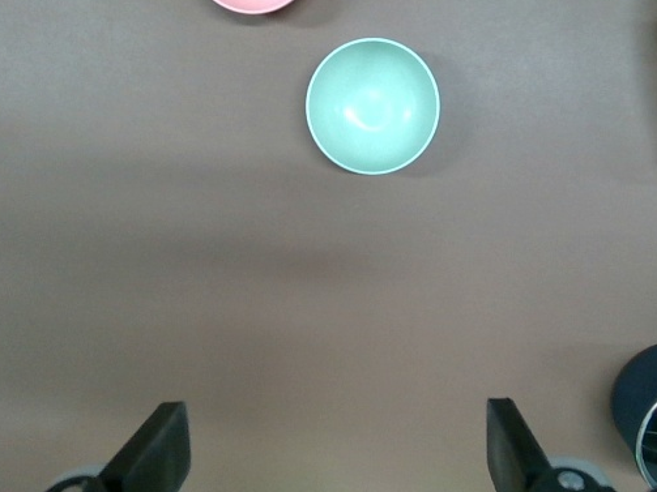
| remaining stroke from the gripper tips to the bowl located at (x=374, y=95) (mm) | 409 |
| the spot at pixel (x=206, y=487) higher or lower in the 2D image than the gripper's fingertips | lower |
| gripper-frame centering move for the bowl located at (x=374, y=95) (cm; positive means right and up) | 1.6, 15.2 |
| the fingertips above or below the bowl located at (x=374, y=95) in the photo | below |
